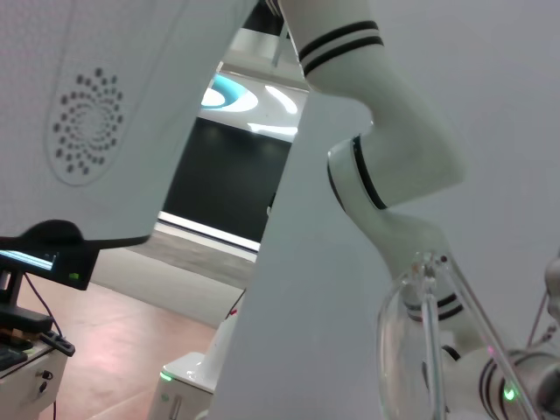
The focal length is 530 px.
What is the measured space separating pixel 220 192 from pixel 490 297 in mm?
5843

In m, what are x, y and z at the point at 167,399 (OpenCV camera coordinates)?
(-0.523, 0.830, 2.363)

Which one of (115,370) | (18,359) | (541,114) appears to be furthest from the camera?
(115,370)

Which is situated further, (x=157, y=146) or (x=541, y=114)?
(x=541, y=114)

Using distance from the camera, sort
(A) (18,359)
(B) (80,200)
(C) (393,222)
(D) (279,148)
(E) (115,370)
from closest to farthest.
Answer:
(B) (80,200)
(C) (393,222)
(A) (18,359)
(E) (115,370)
(D) (279,148)

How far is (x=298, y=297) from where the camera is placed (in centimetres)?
79.4

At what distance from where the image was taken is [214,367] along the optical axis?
2394mm

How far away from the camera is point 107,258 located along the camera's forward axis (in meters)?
5.477

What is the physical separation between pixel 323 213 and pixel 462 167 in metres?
0.409

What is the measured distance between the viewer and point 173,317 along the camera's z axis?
14.497 ft

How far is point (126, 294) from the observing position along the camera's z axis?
15.163ft

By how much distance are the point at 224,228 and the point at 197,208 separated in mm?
448

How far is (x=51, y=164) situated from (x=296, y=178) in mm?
609

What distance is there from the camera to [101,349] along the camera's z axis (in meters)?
3.178

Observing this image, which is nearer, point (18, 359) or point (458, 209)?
point (458, 209)

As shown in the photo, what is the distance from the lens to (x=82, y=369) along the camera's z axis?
111.30 inches

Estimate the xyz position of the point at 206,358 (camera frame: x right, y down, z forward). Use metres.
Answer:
(-0.368, 0.682, 2.481)

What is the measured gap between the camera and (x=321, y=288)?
0.785 metres

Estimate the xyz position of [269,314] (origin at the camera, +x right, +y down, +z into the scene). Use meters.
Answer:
(-0.026, 0.156, 0.807)

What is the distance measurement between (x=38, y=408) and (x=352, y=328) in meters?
1.028

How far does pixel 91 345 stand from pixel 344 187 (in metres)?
3.154

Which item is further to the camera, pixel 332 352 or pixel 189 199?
pixel 189 199

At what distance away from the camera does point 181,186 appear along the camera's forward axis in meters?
6.650
